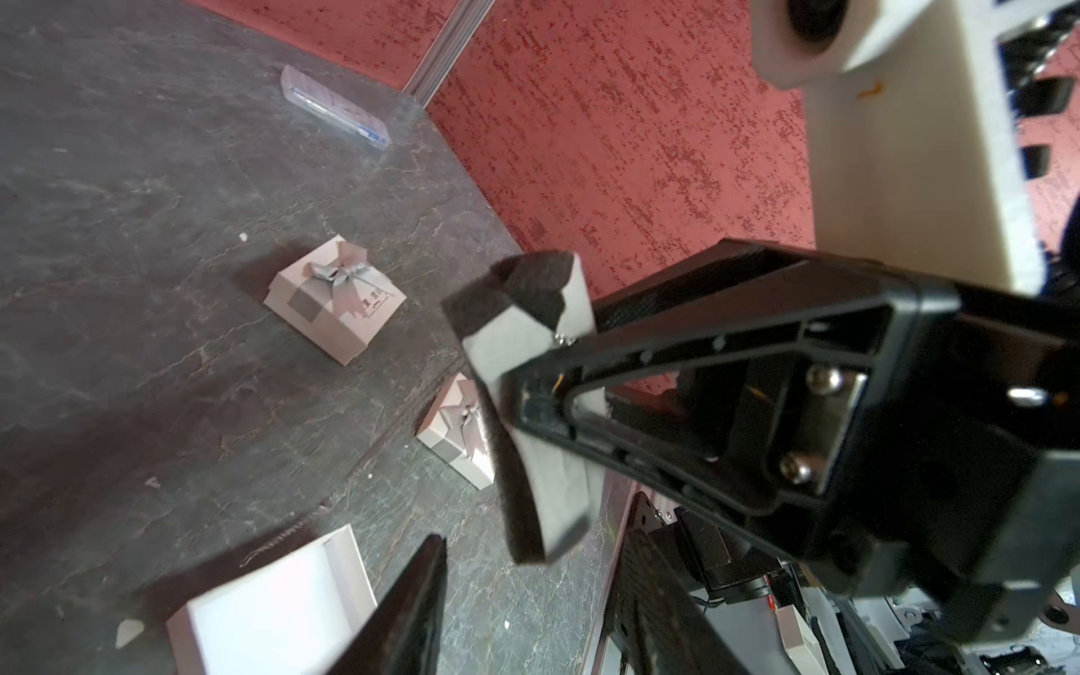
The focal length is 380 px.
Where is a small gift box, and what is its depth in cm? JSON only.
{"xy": [332, 293], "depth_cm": 28.4}
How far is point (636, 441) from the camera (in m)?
0.092
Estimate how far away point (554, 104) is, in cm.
65.8
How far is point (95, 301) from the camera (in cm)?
21.1
